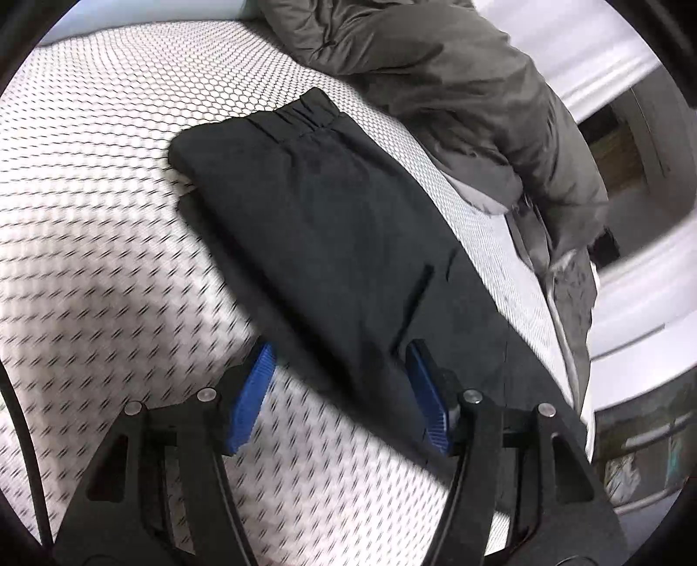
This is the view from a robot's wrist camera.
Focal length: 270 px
> Where in the image can you see the folded black fabric pants?
(318, 226)
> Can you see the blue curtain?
No.
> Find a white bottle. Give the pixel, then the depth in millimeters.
Not in this picture.
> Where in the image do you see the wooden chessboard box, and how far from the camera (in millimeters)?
Not in the image.
